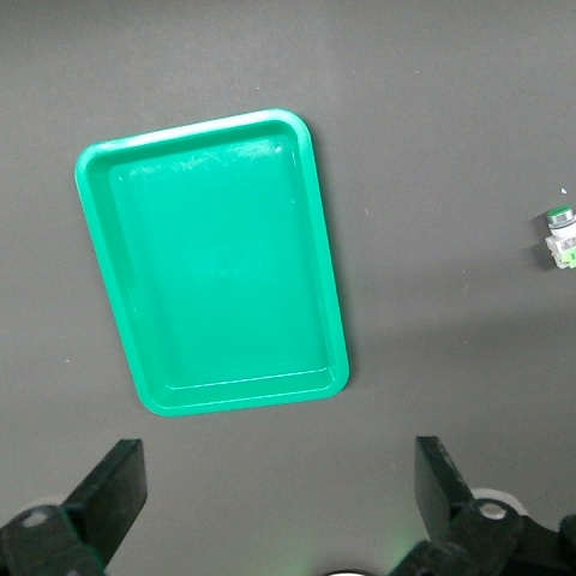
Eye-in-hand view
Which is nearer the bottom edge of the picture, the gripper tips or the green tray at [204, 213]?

the gripper tips

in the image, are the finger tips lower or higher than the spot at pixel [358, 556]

higher

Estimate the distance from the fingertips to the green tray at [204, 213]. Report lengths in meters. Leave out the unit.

0.419

